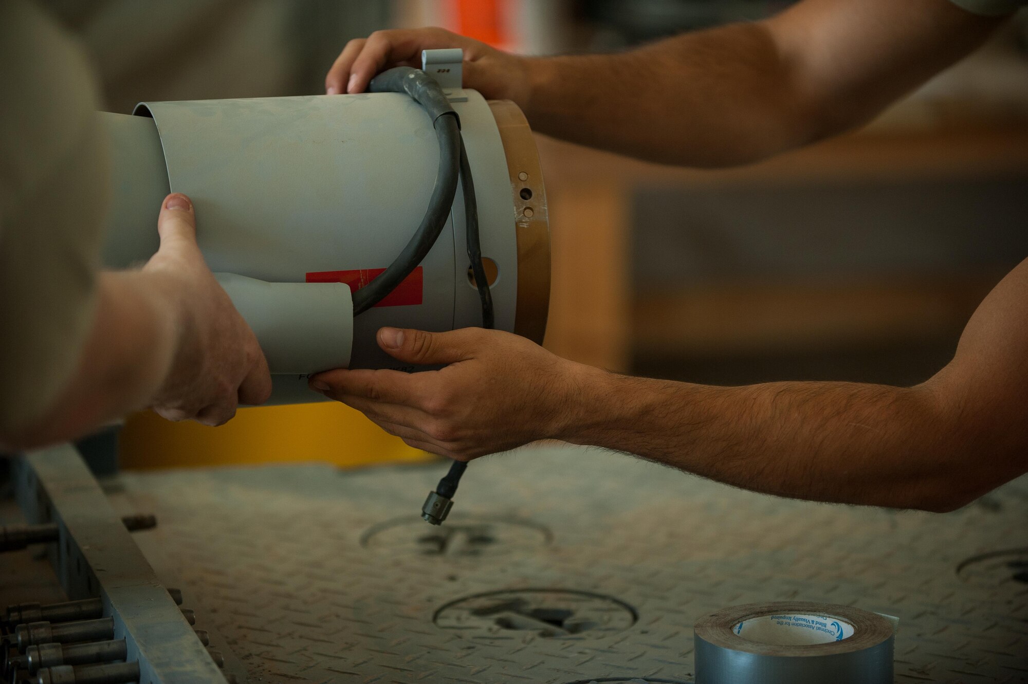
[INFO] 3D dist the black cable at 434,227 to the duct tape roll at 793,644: 14.2 inches
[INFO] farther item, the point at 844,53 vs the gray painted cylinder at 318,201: the point at 844,53
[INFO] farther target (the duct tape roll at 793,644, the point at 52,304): the duct tape roll at 793,644
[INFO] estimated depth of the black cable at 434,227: 43.0 inches
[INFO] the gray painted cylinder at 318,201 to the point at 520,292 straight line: 6.2 inches
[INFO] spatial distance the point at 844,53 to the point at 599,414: 23.4 inches
